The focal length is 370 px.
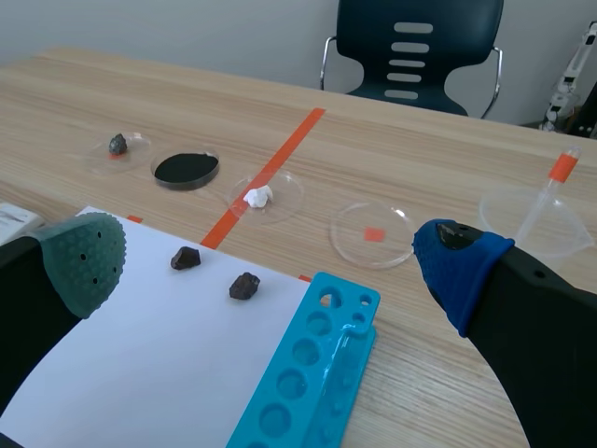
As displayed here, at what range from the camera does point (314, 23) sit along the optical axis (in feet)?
4.45

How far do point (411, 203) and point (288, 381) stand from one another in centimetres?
28.2

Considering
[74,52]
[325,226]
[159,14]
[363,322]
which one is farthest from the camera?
[159,14]

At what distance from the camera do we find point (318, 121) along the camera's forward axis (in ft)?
1.88

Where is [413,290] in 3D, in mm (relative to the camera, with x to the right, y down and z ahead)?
(105, 66, 352)

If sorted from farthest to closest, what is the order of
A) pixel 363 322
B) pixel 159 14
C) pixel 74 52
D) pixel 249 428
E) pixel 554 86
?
pixel 554 86
pixel 159 14
pixel 74 52
pixel 363 322
pixel 249 428

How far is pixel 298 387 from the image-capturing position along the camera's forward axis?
22.1cm

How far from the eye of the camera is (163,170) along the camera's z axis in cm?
48.4

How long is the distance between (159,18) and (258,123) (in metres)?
1.10

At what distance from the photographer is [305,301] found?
0.26 metres

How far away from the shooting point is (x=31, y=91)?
660mm

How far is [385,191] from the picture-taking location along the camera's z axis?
454mm

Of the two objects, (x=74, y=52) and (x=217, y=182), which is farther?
(x=74, y=52)

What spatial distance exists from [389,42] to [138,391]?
114.0 cm

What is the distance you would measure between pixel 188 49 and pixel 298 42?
44.2 centimetres

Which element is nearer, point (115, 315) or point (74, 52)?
point (115, 315)

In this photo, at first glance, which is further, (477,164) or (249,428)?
(477,164)

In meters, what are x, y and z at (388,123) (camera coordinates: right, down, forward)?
(0.131, -0.153, 0.567)

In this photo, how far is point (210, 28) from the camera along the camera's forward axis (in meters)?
1.38

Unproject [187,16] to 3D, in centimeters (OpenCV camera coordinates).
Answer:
(-43.9, -76.9, 134.9)

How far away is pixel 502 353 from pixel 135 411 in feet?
0.93

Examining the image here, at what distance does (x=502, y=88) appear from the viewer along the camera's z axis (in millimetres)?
1743

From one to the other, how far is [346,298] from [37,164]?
0.49 metres
